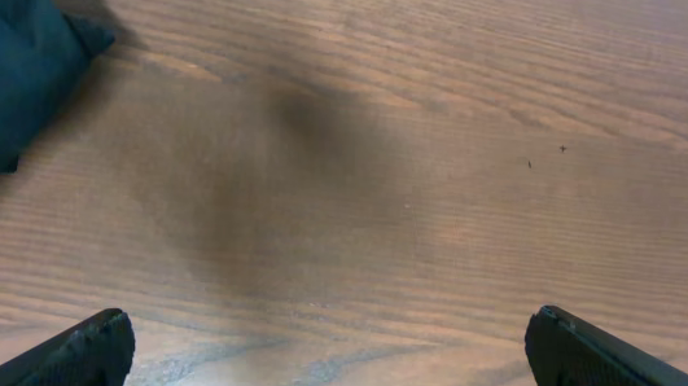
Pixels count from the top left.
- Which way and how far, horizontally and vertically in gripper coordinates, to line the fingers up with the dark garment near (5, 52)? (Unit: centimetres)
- It's 16.4 cm to the left and 3.8 cm up.
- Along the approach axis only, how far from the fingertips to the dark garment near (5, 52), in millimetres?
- Something like 146 mm.
